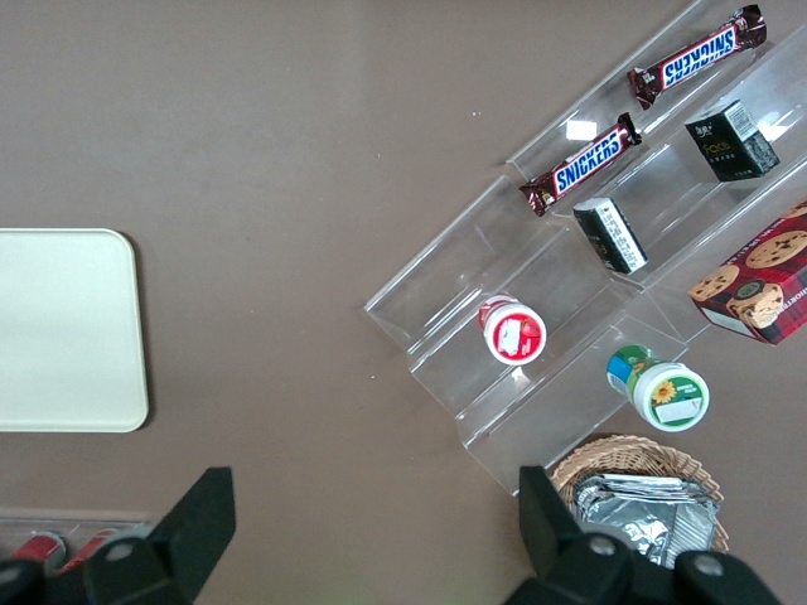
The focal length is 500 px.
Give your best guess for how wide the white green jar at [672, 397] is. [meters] 0.05 metres
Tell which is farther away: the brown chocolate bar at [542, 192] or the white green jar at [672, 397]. It's the brown chocolate bar.
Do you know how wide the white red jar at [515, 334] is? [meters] 0.05 metres
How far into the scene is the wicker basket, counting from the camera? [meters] Approximately 0.61 metres.
